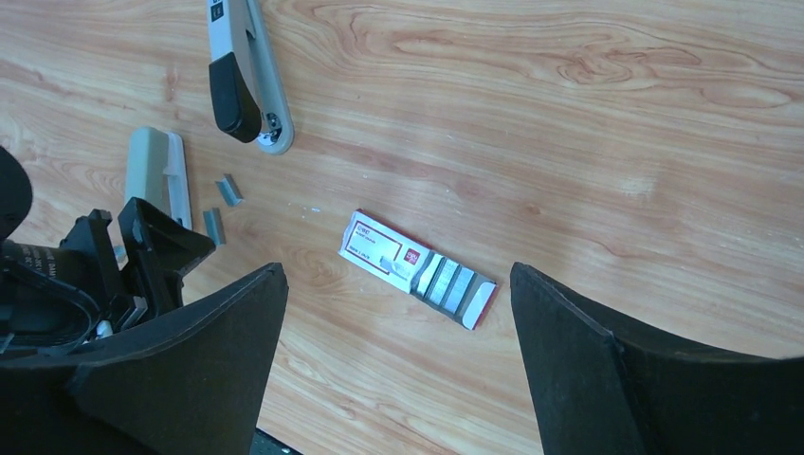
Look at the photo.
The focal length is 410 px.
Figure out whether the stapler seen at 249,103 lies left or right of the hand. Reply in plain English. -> With respect to the fingers, the stapler seen at 249,103 is located on the left.
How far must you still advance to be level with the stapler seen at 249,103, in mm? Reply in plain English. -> Measured along the approach axis, the fingertips are short of the stapler seen at 249,103 by 189 millimeters.
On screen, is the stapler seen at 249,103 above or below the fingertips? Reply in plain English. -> The stapler seen at 249,103 appears above the fingertips in the camera image.
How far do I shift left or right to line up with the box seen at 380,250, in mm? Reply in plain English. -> Measured sideways from the fingers, the position of the box seen at 380,250 is 8 millimeters left.
